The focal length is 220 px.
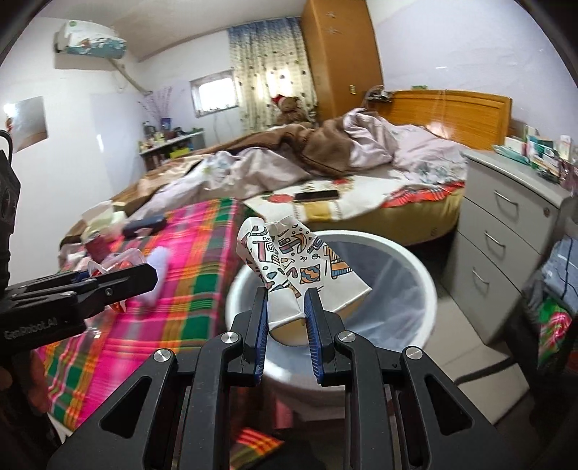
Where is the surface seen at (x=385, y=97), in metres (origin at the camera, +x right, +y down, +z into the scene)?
(0.809, -1.128, 1.353)

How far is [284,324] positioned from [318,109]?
2592 mm

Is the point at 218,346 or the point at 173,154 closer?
the point at 218,346

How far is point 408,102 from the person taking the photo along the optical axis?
115.6 cm

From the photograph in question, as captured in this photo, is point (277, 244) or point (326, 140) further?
point (326, 140)

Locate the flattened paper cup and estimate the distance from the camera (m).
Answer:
(300,271), 0.127 m

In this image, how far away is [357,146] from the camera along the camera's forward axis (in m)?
0.86

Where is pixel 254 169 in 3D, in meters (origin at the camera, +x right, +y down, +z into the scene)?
(-0.110, -0.279, 0.832)

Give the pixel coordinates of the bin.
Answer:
(415, 264)

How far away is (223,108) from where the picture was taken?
229.9 centimetres

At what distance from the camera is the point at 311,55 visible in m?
1.76

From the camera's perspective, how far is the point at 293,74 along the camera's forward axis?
6.723ft

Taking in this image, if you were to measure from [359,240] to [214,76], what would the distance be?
2.79m

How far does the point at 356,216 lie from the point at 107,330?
65.2 centimetres

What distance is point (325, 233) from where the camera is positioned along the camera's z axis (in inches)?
13.03

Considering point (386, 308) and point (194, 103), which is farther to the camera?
point (194, 103)

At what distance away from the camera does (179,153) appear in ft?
7.21

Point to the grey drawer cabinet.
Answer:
(506, 231)

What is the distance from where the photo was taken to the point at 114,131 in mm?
1567

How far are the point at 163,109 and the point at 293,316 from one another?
3058mm
